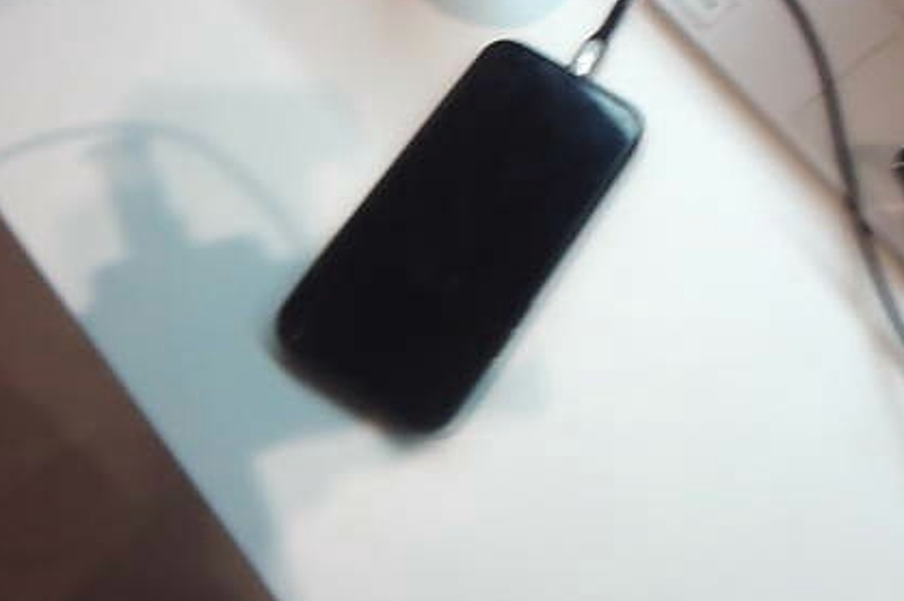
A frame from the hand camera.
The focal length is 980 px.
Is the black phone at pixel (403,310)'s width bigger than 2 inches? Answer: yes
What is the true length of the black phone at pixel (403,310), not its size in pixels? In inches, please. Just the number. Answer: 6.5
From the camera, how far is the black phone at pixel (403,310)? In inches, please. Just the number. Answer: 15.3
